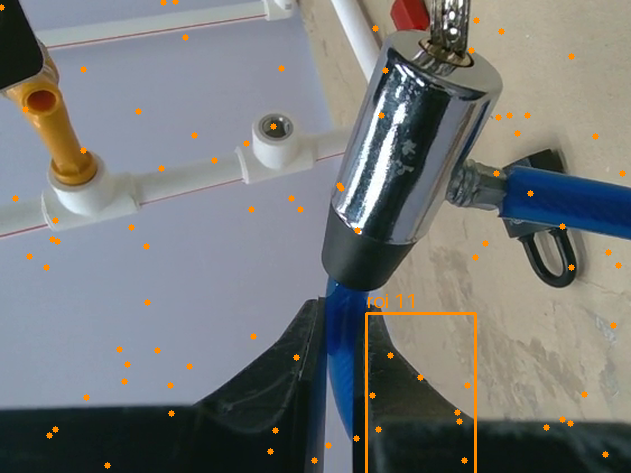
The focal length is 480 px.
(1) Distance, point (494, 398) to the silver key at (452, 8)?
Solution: ~447 millimeters.
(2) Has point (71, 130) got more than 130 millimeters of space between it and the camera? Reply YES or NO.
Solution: YES.
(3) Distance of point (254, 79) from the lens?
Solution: ~756 millimeters.
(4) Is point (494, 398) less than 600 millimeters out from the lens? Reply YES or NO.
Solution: YES.
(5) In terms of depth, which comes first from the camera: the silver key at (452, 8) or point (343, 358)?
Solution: The silver key at (452, 8).
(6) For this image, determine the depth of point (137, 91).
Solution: ~720 millimeters.
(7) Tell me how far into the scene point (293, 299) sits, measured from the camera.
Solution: ~743 millimeters.
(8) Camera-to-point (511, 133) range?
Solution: ~329 millimeters.
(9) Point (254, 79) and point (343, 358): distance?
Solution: ~693 millimeters.
